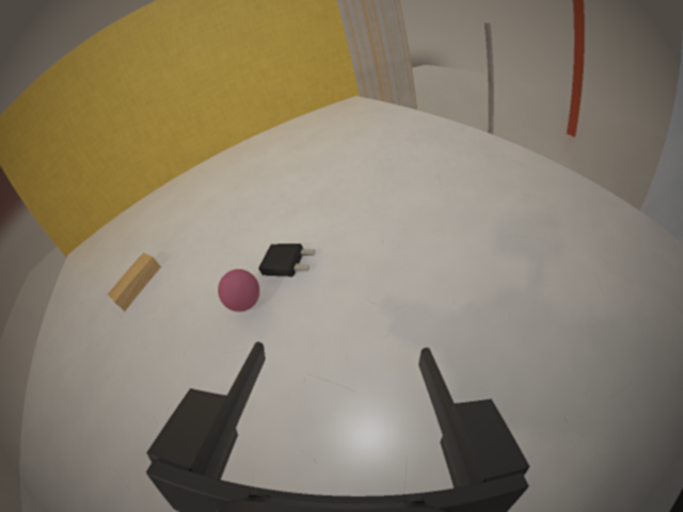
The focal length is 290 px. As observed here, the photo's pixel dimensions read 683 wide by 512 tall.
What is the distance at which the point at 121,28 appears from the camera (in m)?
0.353

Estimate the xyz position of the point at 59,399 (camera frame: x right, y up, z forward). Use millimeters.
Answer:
(-404, -205, 225)

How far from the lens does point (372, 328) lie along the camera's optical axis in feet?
0.762

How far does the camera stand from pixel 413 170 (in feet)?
1.277

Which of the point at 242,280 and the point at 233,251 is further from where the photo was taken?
the point at 233,251

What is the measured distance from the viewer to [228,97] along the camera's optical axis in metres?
0.596

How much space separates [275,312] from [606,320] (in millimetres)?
312

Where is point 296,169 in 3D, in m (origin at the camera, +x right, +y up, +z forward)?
(-0.078, 0.150, 0.474)

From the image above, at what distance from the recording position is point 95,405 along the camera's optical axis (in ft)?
0.710

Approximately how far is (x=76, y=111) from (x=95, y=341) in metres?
0.547

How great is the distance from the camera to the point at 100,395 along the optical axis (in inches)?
8.92

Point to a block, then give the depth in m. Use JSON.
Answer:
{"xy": [133, 281], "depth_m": 0.329}

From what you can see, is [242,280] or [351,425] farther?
[242,280]

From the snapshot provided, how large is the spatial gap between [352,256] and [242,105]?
1.865 ft

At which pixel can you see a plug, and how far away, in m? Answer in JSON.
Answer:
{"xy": [284, 259], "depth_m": 0.294}

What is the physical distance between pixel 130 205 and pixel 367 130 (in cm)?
62.7

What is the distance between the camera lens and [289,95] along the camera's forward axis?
66.8 cm

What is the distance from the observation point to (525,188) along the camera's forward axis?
12.25 inches

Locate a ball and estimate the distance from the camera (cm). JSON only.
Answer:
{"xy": [238, 290], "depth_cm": 24.8}

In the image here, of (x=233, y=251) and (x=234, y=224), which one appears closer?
(x=233, y=251)
